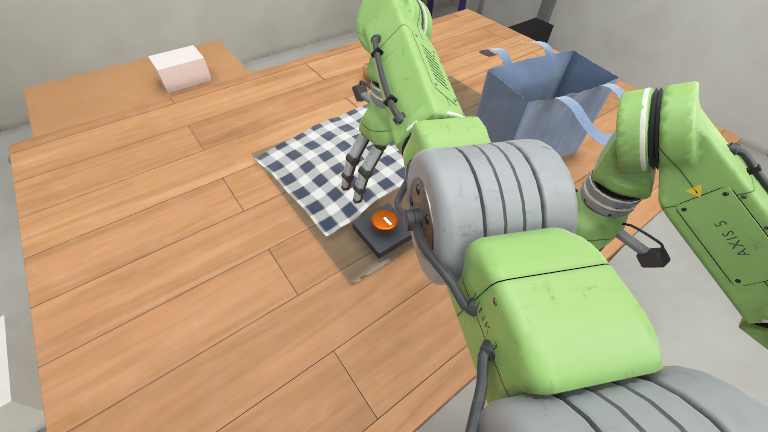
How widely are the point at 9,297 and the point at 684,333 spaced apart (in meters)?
2.731

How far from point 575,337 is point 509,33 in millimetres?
1587

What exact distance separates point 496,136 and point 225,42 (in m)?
2.427

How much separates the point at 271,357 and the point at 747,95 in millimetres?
2975

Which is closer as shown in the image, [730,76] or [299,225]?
[299,225]

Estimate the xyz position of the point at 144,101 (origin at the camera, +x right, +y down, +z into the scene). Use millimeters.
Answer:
(-943, -451, 1400)

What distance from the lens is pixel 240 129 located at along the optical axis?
1.001 meters

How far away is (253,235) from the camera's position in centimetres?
76.8

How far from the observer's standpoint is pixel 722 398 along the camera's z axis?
137 mm

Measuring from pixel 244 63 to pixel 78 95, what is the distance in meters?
1.465

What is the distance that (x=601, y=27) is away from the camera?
2.591 meters

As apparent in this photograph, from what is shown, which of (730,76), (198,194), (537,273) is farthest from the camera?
(730,76)

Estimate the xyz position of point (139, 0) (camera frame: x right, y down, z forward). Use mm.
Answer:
(-1448, -1276, 2107)

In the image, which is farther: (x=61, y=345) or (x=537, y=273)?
(x=61, y=345)

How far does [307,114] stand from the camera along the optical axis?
41.58 inches

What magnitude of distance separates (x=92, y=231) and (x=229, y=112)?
1.562ft

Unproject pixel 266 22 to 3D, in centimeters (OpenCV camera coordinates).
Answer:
(-86.5, -142.4, 261.8)

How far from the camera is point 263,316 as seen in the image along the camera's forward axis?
2.138ft

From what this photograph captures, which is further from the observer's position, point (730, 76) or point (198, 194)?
point (730, 76)

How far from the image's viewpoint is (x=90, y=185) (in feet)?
2.779

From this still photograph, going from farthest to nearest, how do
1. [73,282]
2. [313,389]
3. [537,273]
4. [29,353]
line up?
1. [29,353]
2. [73,282]
3. [313,389]
4. [537,273]

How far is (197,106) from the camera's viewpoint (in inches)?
41.94

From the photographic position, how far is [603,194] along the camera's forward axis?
39.2cm
